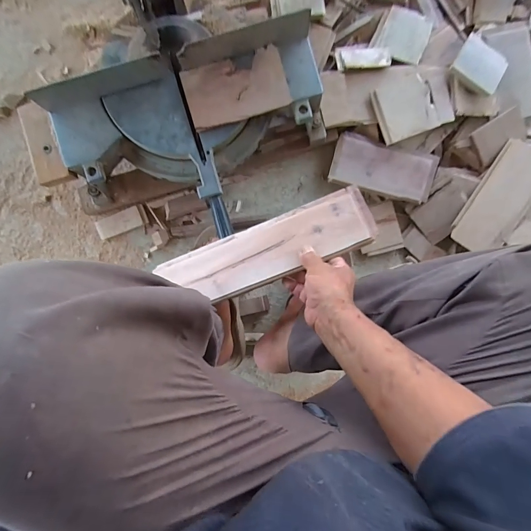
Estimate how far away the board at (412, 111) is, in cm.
58.6
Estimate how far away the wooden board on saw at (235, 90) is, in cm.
51.8
